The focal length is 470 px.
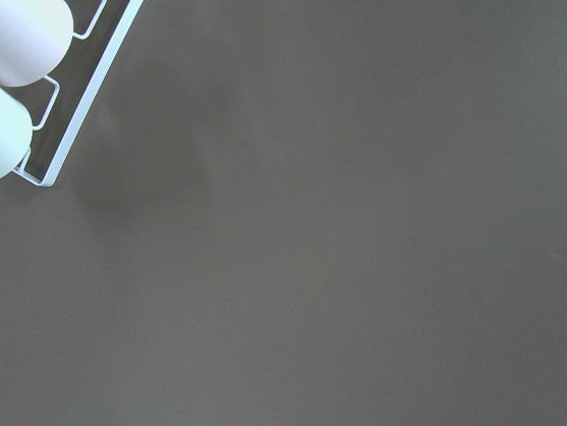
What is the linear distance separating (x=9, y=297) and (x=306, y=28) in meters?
0.353

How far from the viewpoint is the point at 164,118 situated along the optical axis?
1.322ft

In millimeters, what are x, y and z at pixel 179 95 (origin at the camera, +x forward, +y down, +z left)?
(401, -99, 88)

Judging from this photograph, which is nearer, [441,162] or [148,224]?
[441,162]

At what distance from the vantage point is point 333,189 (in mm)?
378

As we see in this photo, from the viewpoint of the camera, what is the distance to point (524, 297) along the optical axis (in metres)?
0.353

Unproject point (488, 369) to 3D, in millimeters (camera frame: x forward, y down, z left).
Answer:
(357, 118, -154)

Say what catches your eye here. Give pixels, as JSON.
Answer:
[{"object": "wire rack", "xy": [69, 111]}]

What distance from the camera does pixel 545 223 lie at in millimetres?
352

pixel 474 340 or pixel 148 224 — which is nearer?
pixel 474 340

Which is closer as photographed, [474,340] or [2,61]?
[2,61]

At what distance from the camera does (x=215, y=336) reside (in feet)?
1.287

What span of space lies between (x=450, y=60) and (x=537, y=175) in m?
0.108

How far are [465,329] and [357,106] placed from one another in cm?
19.0

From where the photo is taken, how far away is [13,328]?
42.4 centimetres

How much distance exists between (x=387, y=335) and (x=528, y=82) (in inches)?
8.55

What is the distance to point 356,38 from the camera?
37.7cm

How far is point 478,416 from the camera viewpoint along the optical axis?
14.05 inches
